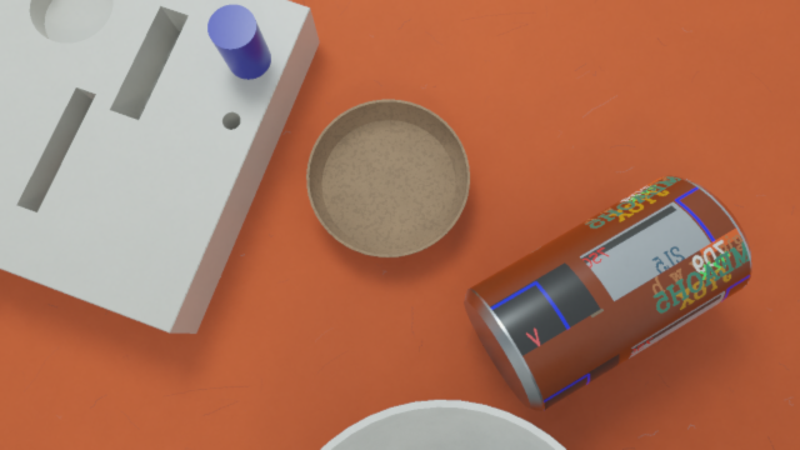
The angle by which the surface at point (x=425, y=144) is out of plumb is 90°.
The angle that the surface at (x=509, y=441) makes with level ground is 63°.
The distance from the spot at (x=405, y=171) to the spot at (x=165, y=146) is 12.7 centimeters.
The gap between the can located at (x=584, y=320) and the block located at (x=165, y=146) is 12.8 centimeters.
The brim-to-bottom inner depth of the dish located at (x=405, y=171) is 1.4 centimeters.
